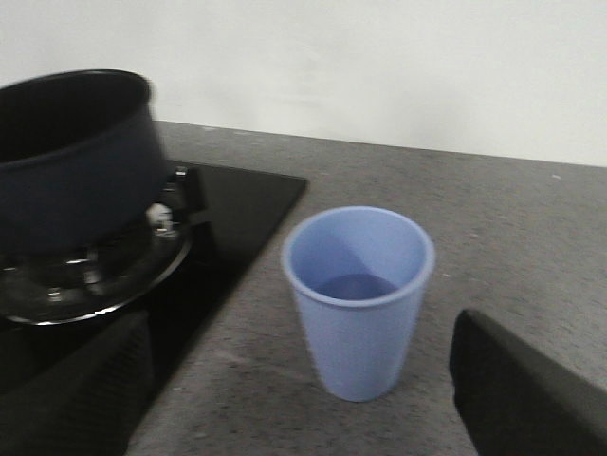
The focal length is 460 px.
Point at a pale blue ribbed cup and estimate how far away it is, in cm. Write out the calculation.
Location: (358, 261)
Opposite edges: (320, 379), (373, 207)
Apparent size = √((373 - 320)² + (379 - 207)²) = 180 px
Real size ≈ 11.8 cm
Distance from the camera = focal length · real size / apparent size = 460 · 11.8 / 180 = 30.2 cm
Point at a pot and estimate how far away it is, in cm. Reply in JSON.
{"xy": [82, 165], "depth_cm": 32.1}
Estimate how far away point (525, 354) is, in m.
0.087
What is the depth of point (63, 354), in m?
0.348
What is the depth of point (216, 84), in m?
0.607
